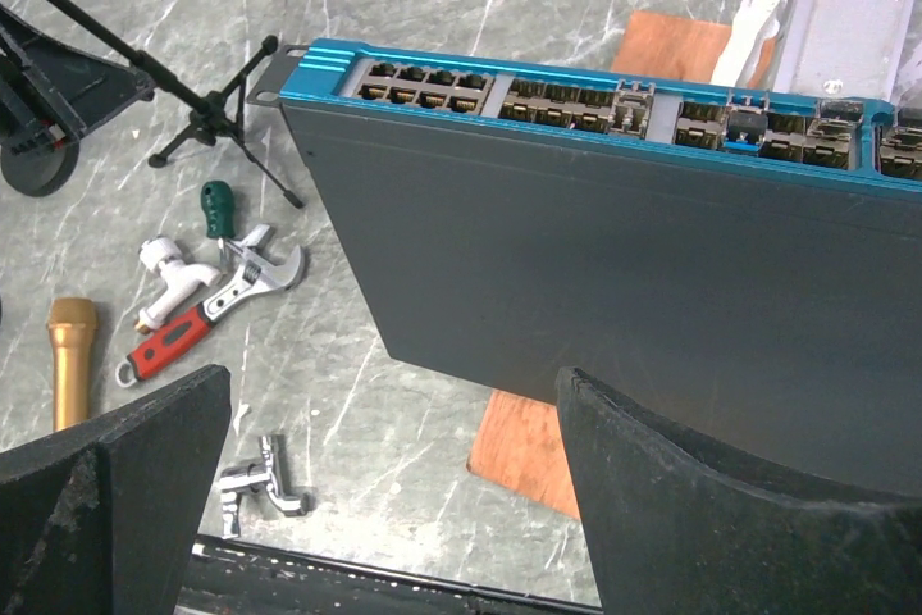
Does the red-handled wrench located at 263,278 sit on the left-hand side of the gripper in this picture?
yes
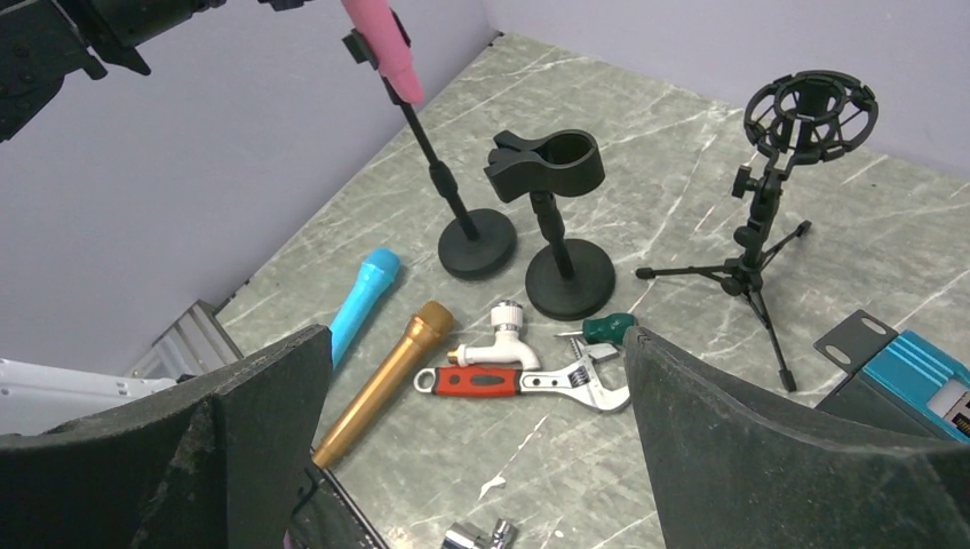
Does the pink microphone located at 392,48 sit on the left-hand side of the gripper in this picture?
yes
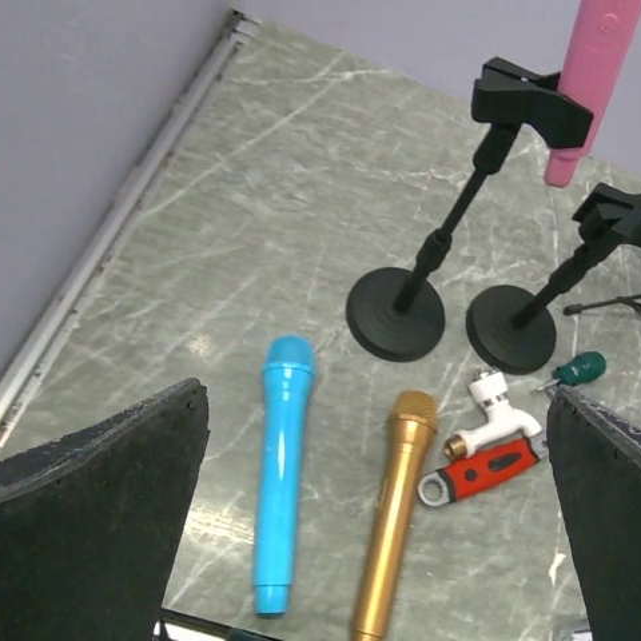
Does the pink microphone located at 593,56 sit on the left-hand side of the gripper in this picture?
no
